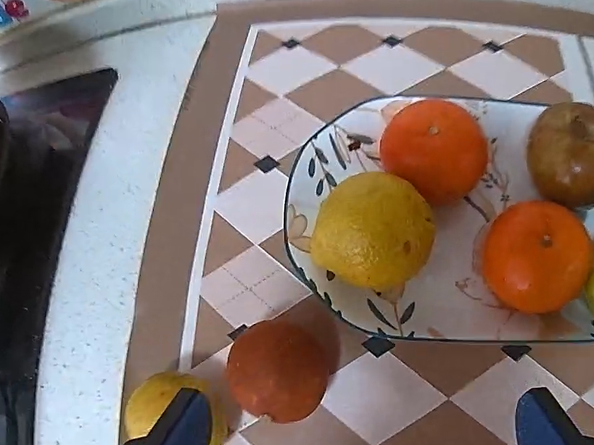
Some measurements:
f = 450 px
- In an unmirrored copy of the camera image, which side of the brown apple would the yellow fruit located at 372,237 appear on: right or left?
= left
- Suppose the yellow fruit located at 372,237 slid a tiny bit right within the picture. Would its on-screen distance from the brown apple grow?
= no
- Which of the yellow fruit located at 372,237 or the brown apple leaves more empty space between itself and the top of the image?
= the yellow fruit
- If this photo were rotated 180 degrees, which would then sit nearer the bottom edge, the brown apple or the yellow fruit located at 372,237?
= the brown apple
